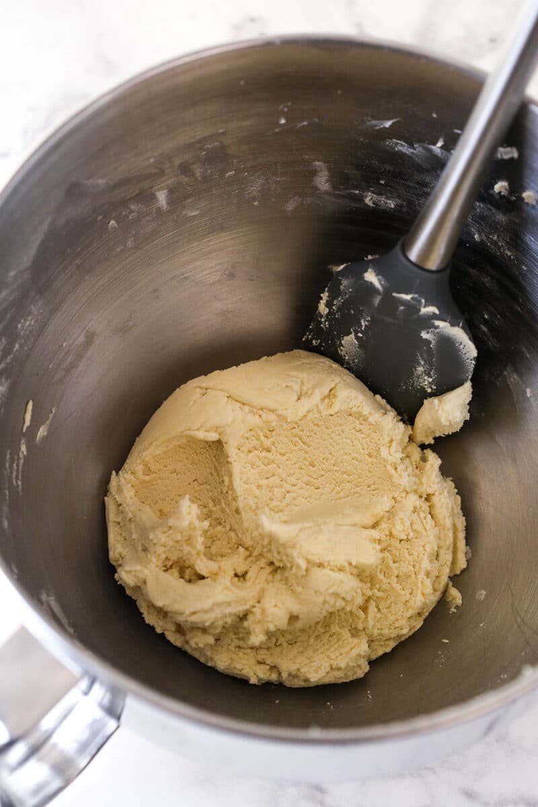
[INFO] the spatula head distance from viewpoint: 0.381 metres
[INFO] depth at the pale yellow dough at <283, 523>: 0.357 metres
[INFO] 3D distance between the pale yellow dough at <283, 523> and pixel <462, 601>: 0.075 metres
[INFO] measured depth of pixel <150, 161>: 0.356 metres
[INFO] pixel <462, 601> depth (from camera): 0.376 metres
